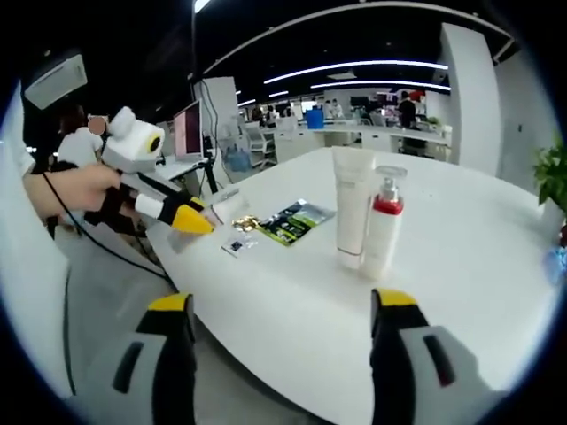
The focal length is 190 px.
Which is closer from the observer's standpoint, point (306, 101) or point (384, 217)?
point (384, 217)

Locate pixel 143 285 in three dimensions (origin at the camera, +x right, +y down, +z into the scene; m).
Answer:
(-0.229, 0.123, 0.226)

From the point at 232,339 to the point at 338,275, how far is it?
183 mm

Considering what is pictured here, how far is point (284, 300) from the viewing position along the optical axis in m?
0.246

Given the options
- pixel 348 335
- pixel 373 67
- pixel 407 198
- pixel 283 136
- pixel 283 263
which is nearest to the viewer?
pixel 348 335

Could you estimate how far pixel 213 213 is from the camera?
213 mm

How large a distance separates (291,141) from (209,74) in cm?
327.0

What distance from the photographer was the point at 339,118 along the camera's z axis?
4.393 meters

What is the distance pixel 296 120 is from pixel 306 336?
3.303 metres

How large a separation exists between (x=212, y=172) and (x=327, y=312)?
2.667 feet

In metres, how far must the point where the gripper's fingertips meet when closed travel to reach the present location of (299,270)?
0.174

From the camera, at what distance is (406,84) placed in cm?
341.1

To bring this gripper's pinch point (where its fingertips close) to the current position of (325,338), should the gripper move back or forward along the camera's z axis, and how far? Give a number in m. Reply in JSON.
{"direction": "forward", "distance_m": 0.054}

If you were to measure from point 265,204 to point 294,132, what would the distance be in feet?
8.375

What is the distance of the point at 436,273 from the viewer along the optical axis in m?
0.216

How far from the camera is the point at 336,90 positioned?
4.308 metres

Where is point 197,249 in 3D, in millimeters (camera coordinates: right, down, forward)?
(-192, 86, 384)

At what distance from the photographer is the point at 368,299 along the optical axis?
21.8 centimetres

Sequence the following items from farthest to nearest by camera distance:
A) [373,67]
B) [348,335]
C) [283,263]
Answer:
1. [373,67]
2. [283,263]
3. [348,335]

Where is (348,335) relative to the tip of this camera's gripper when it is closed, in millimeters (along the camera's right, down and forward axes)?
(70, 96, 51)

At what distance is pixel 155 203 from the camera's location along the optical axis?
0.560 ft

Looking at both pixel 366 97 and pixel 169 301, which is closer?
pixel 169 301

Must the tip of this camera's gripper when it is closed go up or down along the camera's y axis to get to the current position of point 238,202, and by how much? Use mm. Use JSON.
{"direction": "up", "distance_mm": 66}

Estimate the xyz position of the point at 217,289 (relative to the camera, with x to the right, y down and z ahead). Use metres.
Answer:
(-0.107, 0.130, 0.275)

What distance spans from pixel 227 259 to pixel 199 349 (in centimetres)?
18.7

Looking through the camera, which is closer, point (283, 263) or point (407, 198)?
point (283, 263)

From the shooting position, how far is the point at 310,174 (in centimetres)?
71.9
